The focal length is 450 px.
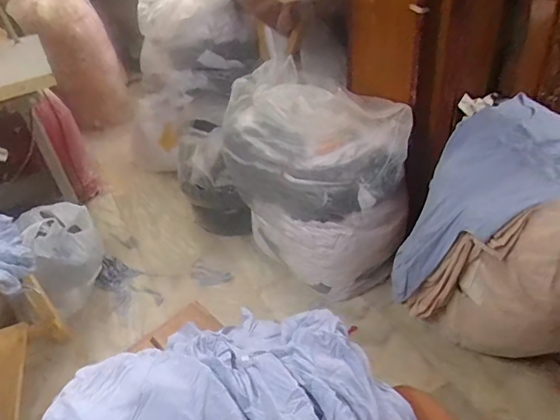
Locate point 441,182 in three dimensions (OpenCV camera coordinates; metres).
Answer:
(0.424, -0.072, 1.187)

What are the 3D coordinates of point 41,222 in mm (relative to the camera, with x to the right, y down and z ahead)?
(-806, 42, 1523)

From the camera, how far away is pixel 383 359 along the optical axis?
1319 mm

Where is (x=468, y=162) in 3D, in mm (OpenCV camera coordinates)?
(479, -121, 1147)

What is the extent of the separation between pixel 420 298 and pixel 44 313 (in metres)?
1.079

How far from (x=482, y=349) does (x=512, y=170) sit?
0.501 meters

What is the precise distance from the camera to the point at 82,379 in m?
0.609

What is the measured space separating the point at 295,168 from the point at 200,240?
0.629 meters

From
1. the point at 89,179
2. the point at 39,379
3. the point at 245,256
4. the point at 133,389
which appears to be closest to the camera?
the point at 133,389

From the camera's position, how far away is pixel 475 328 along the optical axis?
3.989 ft

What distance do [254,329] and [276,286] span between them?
79.7 centimetres

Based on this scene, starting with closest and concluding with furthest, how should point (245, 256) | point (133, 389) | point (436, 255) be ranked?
1. point (133, 389)
2. point (436, 255)
3. point (245, 256)

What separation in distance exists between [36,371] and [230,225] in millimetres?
786

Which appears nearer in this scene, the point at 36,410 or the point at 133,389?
the point at 133,389

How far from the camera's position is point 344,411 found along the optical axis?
51.5 centimetres

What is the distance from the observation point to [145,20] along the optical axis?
1735mm

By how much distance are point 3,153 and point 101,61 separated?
1059 millimetres

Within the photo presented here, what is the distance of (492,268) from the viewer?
1043mm

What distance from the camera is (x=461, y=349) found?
1.262 metres

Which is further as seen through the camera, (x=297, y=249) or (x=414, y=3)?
(x=297, y=249)

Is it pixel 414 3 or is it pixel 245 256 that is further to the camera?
pixel 245 256

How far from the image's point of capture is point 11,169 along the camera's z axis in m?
1.872

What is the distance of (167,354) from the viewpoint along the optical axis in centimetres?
61.4
